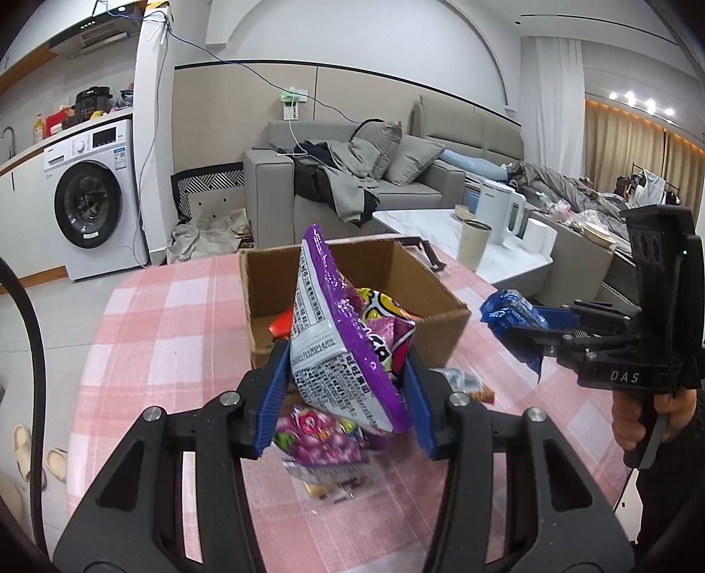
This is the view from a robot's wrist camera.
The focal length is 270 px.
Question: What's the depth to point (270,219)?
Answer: 1491 millimetres.

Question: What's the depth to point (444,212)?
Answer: 1480 millimetres.

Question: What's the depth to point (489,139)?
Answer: 2921 millimetres.

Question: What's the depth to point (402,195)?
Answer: 1855 millimetres.

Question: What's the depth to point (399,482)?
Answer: 219 millimetres.

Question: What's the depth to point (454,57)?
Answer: 2264 millimetres.

